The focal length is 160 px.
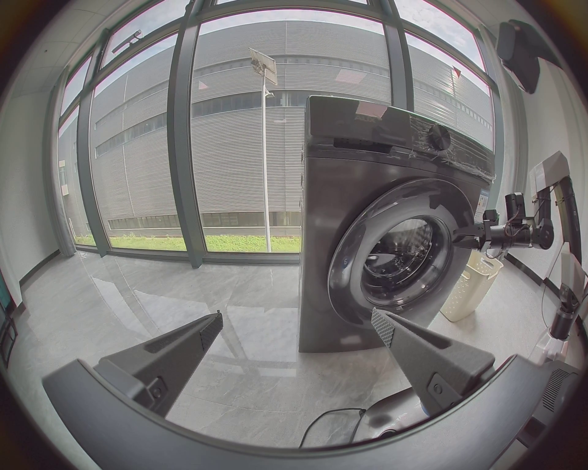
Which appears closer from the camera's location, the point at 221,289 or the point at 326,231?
the point at 326,231

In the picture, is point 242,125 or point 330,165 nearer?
point 330,165

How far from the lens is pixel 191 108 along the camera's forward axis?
31.07 inches

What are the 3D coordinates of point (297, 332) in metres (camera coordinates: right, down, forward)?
(0.018, 0.455, 0.671)

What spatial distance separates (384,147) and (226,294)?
1004 millimetres

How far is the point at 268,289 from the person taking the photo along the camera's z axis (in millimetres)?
947

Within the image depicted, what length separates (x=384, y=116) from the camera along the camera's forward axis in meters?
0.236

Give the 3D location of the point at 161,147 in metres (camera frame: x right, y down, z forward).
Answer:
(-0.967, -0.644, 0.865)

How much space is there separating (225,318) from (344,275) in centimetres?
68.1

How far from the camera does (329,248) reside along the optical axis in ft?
1.175

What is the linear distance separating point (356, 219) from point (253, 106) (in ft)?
3.248

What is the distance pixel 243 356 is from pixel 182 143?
124.8 centimetres

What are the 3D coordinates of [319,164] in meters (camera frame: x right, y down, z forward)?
(0.050, -0.132, 0.282)

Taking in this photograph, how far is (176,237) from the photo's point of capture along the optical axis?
1.186 m

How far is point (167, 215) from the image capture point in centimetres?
110.0

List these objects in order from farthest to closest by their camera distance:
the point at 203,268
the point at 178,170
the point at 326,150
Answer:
the point at 203,268 > the point at 178,170 > the point at 326,150

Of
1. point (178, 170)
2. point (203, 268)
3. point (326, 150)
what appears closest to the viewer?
point (326, 150)

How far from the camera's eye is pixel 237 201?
107.3cm

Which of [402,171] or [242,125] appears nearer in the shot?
[402,171]

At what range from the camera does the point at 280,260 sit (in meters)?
1.189

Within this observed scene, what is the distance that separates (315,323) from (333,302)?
125 mm

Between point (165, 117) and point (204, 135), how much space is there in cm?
32.7

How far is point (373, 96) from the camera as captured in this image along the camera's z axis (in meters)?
0.771
